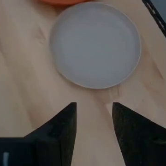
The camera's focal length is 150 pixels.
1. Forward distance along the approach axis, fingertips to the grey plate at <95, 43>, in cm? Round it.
24cm.
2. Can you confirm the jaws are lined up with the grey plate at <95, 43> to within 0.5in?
No.
